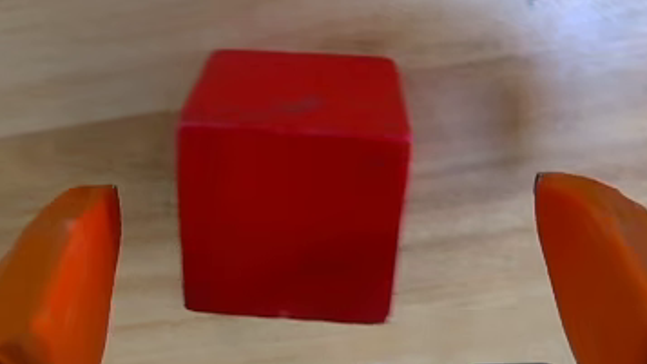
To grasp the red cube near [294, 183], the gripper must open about 3.8 centimetres.
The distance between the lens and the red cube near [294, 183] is 12.0 centimetres.
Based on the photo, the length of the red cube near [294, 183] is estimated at 5.4 centimetres.
